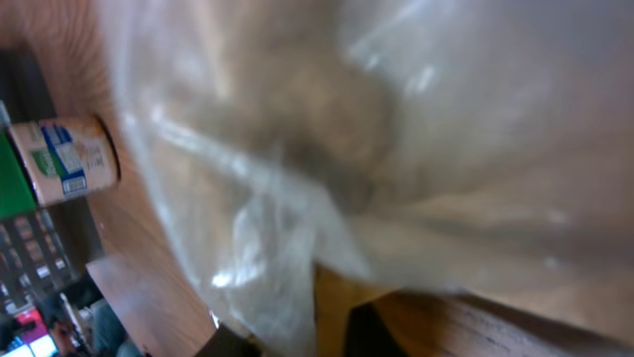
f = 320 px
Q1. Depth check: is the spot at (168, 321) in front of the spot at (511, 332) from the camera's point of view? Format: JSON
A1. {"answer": false}

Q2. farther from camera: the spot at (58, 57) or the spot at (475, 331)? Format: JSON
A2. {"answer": "spot at (58, 57)"}

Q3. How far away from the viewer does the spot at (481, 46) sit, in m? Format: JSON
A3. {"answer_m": 0.067}

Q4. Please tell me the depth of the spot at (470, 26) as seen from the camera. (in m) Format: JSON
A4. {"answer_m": 0.068}

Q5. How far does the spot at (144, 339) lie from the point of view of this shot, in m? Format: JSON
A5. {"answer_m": 0.491}

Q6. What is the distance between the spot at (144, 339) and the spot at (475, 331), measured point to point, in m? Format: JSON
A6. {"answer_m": 0.547}

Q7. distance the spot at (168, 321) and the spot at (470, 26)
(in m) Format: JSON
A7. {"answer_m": 0.376}

